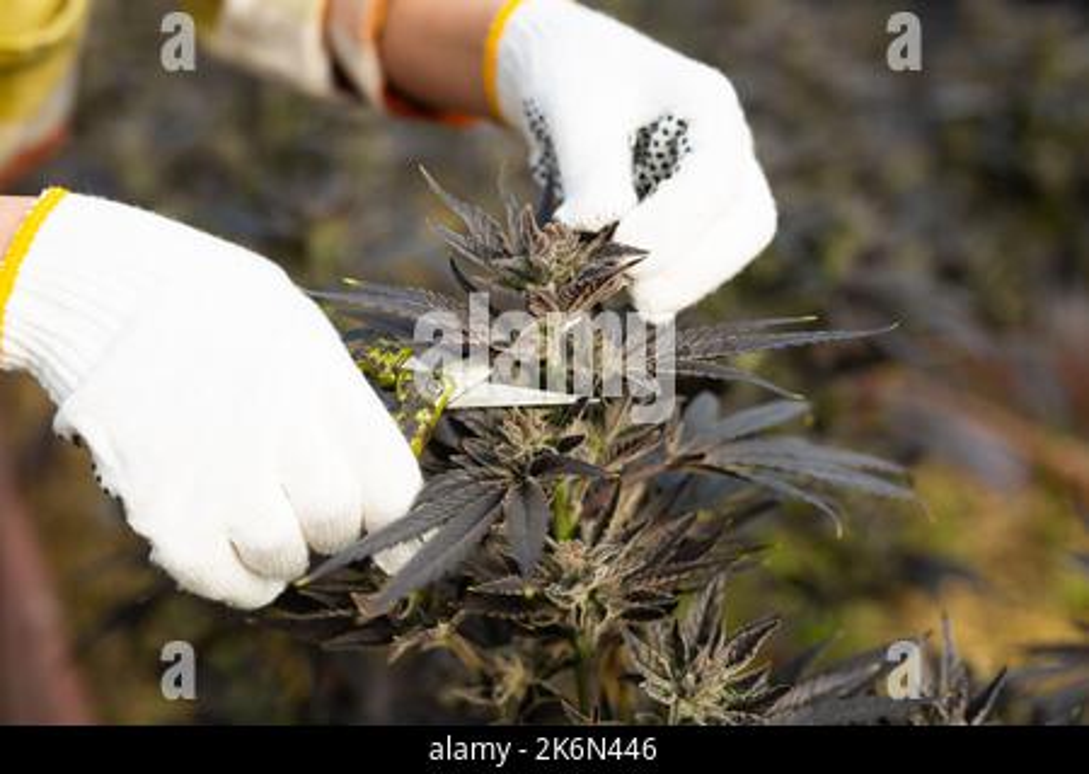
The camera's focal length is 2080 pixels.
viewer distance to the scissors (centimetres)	80.4
